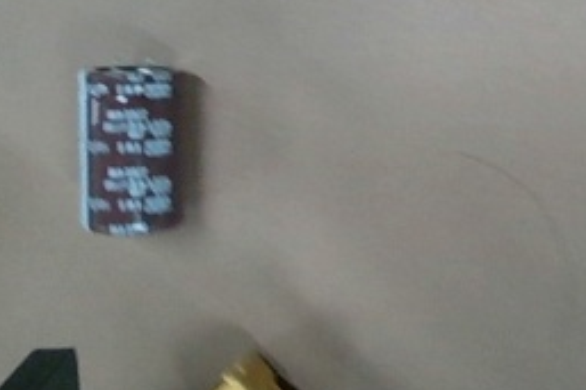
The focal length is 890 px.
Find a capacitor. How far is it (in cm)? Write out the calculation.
Location: (133, 151)
Edges: (132, 67), (132, 236)
Apparent span = 236 − 67 = 169 px
True span ≈ 4.8 cm
Depth = focal length × true span ÷ apparent span = 890 × 4.8 ÷ 169 = 25.3 cm
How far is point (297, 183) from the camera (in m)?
0.270
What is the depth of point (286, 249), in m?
0.272
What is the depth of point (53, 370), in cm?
14.0
